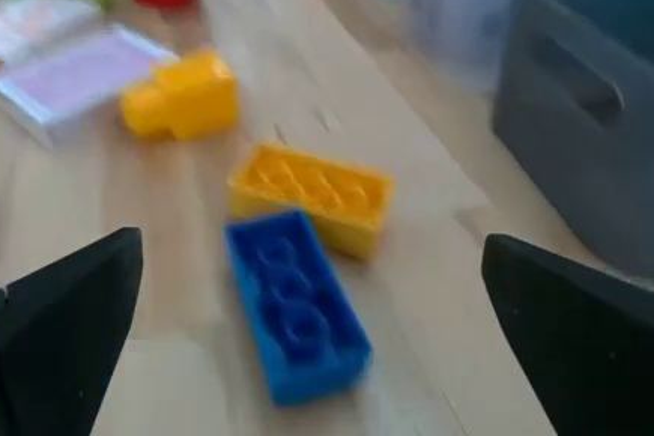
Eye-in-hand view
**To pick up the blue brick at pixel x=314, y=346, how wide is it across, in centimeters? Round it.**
3

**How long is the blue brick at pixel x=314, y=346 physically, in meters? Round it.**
0.06

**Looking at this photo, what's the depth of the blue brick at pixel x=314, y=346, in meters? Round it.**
0.15

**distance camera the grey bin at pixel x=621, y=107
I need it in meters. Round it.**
0.17

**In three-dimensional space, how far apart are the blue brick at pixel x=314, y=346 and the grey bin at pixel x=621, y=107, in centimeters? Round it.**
14

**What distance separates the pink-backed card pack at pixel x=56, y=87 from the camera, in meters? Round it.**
0.27

